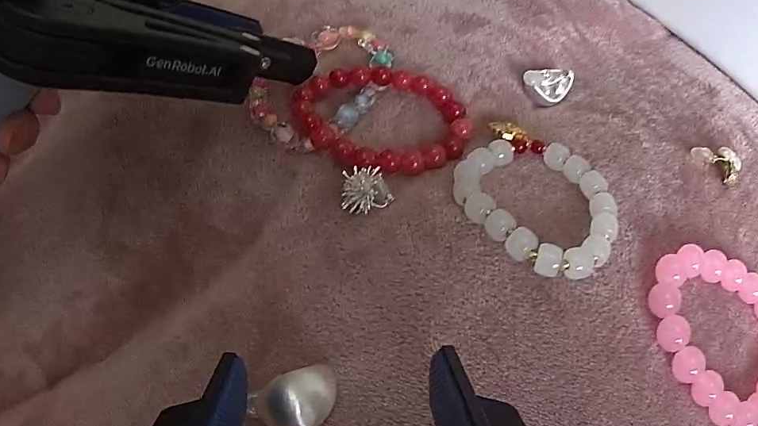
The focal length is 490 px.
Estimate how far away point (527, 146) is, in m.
0.186
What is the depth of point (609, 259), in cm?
15.1
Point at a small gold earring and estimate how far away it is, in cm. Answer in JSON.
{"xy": [721, 159], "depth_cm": 16.7}
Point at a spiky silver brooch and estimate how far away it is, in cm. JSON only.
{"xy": [363, 188], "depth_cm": 18.1}
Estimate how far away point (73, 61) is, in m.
0.109
